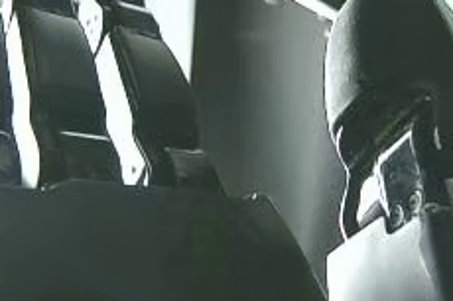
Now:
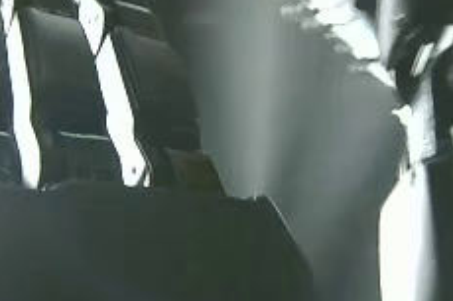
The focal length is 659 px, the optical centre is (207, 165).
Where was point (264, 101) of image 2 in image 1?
[320, 114]
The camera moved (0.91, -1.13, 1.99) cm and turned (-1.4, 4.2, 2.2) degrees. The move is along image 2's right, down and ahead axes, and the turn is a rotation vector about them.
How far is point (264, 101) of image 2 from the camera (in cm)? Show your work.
Match in image 1: (320, 114)
Lens distortion: small
Without the rotation = (320, 114) rotated by (1.4, -4.2, -2.2) degrees = (269, 95)
Shift in y = 95 - 101 = -6 px, too small to triangulate
Depth ≈ 96.2 cm
